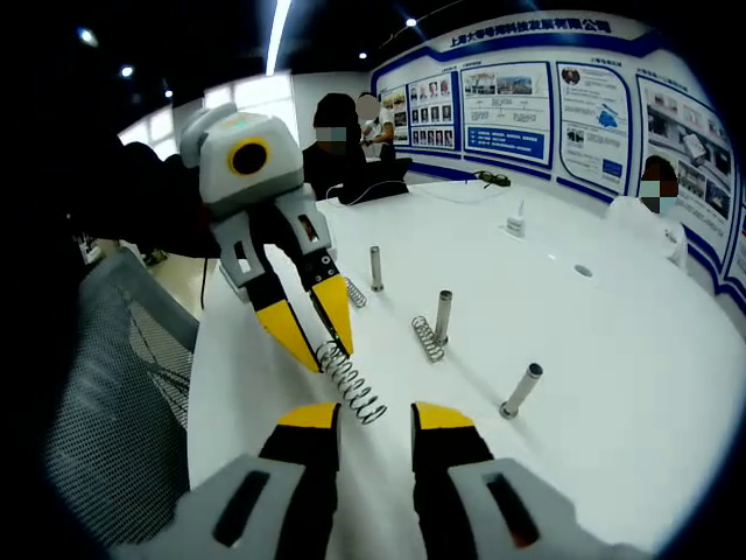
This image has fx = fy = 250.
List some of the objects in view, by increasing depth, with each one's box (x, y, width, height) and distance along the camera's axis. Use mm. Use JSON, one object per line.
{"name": "silver metal pin", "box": [499, 363, 44, 56], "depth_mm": 153}
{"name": "silver metal pin", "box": [435, 290, 17, 56], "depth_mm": 201}
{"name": "silver metal pin", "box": [370, 246, 13, 46], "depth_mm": 304}
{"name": "small white bottle", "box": [506, 200, 19, 38], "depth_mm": 425}
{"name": "black laptop", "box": [338, 159, 75, 46], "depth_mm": 678}
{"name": "black glasses", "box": [474, 170, 37, 18], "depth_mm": 912}

